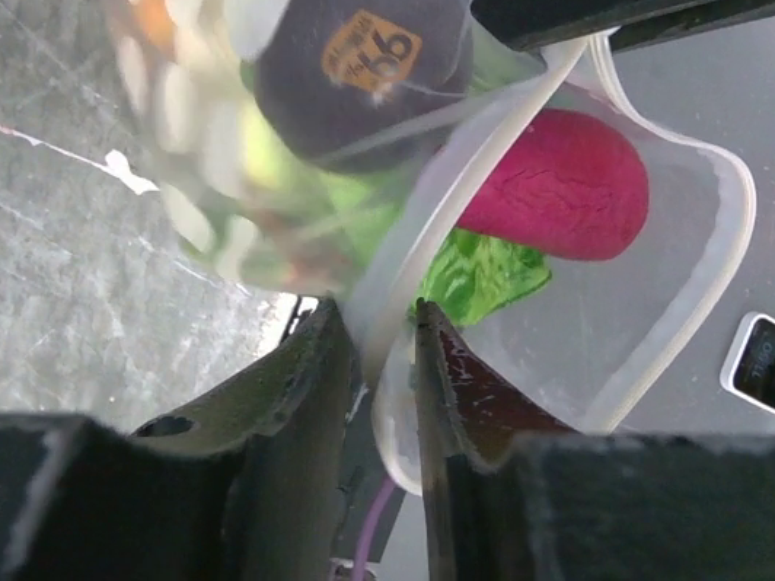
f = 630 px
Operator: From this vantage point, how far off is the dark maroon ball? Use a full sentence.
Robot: The range from the camera to the dark maroon ball is 5.7 inches.
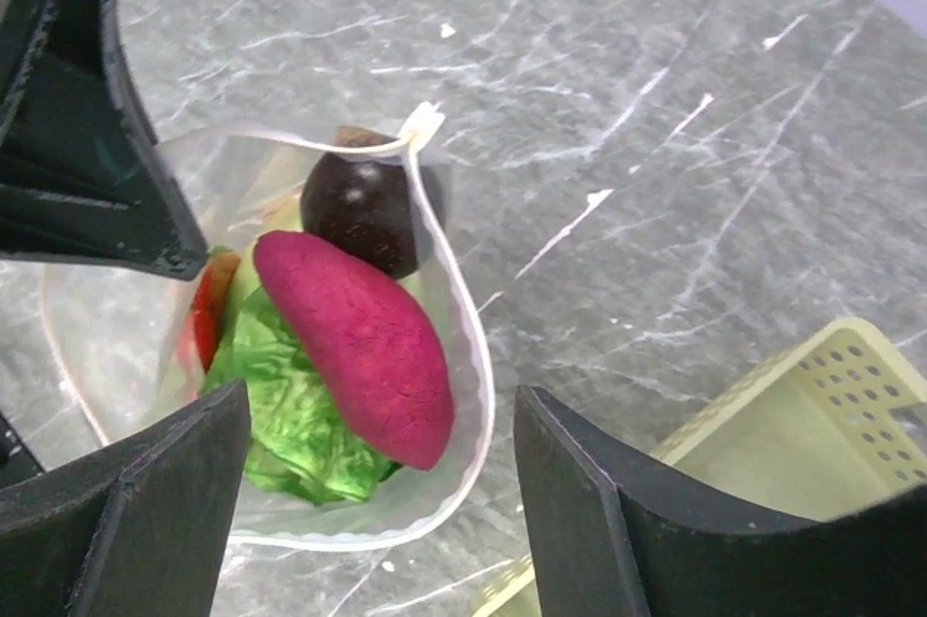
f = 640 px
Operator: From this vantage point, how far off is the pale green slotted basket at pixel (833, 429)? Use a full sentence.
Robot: The range from the camera to the pale green slotted basket is 16.9 inches.
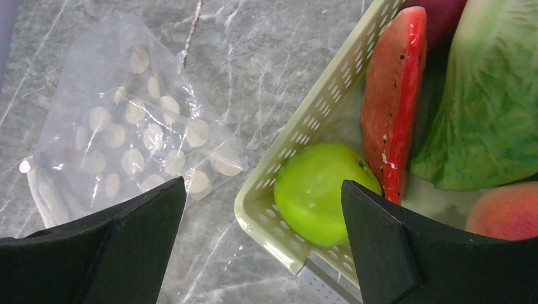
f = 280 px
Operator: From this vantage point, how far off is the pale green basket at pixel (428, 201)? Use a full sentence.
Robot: The range from the camera to the pale green basket is 9.4 inches.
